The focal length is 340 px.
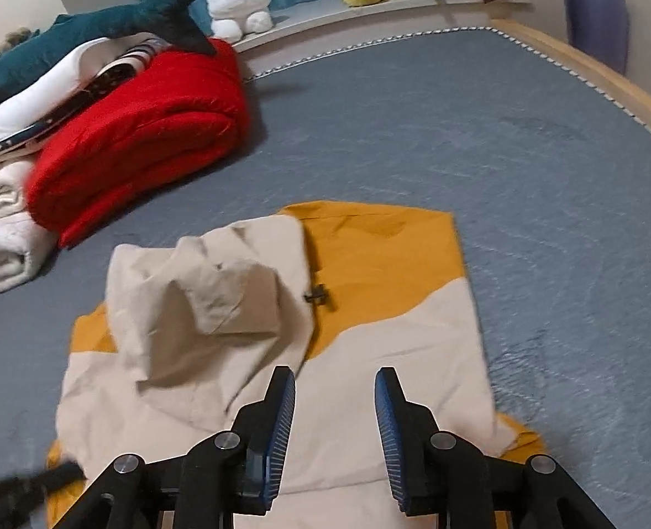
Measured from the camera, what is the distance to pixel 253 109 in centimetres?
81.1

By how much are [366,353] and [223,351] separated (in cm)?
14.0

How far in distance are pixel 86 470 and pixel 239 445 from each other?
1.304 feet

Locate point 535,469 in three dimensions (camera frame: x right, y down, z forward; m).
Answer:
(0.052, 0.049, 0.061)

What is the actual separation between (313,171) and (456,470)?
517mm

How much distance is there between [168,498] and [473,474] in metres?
0.075

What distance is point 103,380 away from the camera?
0.365 m

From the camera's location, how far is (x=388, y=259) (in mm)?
371

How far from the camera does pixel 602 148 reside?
0.398 meters

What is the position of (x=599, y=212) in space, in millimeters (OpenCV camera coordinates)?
(351, -74, 332)

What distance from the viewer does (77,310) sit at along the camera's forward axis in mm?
523

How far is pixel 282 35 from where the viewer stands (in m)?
0.878

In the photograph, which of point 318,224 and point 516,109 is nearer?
point 318,224

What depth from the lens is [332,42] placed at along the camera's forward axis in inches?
35.85

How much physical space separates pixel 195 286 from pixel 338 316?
140mm

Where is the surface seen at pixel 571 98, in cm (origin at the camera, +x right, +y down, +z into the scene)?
(49.9, -35.1, 50.4)

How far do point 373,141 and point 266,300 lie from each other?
36.3 cm

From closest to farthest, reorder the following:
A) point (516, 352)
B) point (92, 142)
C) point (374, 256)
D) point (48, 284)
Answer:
point (516, 352), point (374, 256), point (92, 142), point (48, 284)

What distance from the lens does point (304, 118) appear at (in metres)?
0.684

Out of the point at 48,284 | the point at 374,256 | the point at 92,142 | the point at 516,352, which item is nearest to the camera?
the point at 516,352

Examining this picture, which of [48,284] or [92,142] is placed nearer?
[92,142]

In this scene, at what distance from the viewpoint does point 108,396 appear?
0.350m
